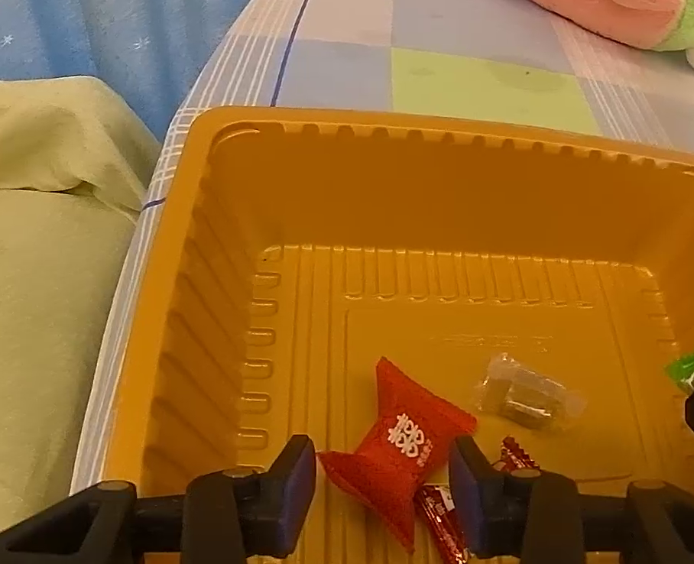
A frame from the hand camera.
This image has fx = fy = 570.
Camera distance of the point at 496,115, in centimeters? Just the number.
36.6

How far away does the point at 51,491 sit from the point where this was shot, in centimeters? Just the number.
52.1

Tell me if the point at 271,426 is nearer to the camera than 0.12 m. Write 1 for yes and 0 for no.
0

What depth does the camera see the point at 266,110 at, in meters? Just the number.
0.253

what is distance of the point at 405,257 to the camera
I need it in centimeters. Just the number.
28.7

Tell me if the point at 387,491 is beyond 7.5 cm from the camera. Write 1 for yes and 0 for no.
1

